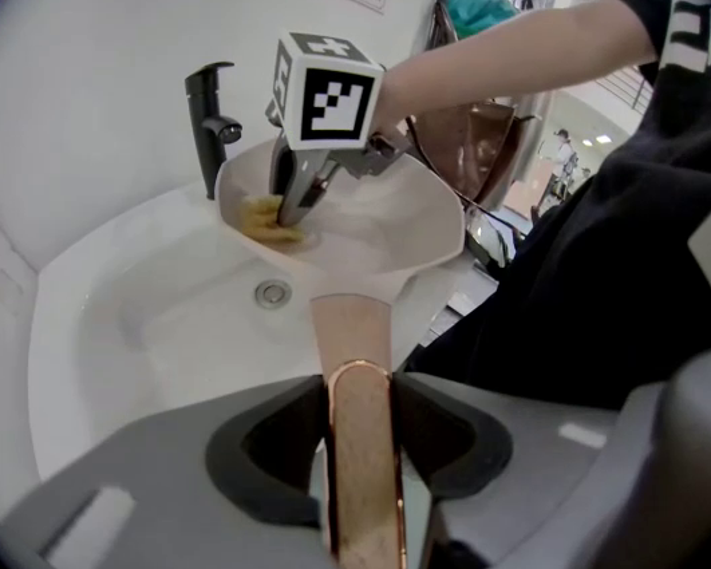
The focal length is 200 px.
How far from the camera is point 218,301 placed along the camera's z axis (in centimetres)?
25.9

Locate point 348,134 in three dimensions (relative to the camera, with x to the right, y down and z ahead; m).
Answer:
(-0.005, -0.117, 0.136)

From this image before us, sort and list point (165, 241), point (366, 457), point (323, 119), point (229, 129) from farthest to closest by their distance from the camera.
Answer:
1. point (165, 241)
2. point (229, 129)
3. point (323, 119)
4. point (366, 457)

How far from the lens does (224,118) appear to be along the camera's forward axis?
16.0cm

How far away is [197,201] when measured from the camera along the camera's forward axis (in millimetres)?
252

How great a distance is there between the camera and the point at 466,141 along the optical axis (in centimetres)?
39.4

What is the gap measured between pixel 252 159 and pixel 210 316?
0.749 feet

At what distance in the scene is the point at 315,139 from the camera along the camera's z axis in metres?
0.128

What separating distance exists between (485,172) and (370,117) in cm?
44.7

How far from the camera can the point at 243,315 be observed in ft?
0.855

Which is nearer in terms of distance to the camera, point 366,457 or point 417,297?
point 366,457

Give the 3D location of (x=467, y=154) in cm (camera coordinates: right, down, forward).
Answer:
(27.8, -31.8, 40.8)

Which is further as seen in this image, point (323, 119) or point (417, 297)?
point (417, 297)

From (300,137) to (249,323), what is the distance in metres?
0.235

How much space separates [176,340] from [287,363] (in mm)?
151

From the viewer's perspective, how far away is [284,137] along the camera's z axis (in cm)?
18.8

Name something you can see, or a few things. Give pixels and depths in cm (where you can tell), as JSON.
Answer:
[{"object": "handle", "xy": [352, 342]}, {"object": "drain", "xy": [272, 293], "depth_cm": 29.2}]

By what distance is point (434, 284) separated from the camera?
0.779 ft
